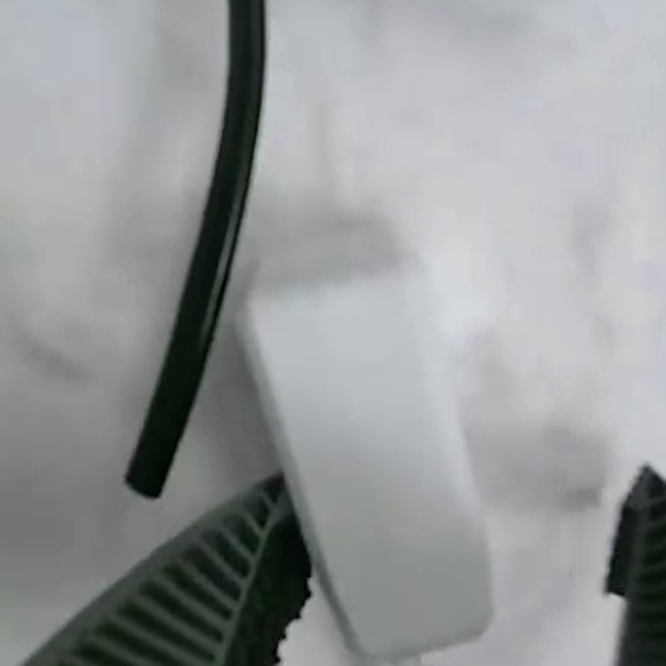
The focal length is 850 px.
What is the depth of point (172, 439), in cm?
12.1
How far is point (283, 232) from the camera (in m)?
0.118
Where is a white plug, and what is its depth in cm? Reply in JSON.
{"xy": [330, 313], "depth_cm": 10.6}
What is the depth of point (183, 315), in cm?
11.9
